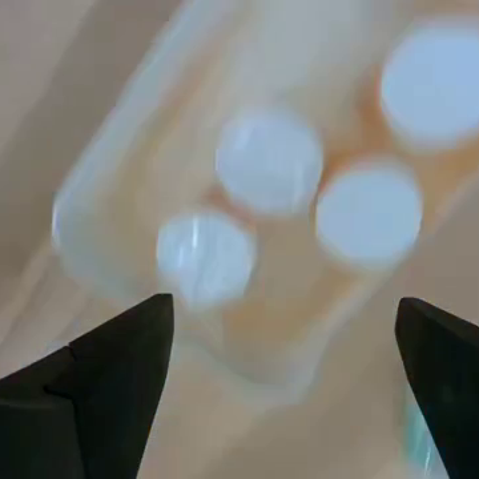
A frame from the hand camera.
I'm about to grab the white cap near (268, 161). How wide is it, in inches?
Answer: 1.7 in
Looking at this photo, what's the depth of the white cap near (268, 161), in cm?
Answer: 17.5 cm
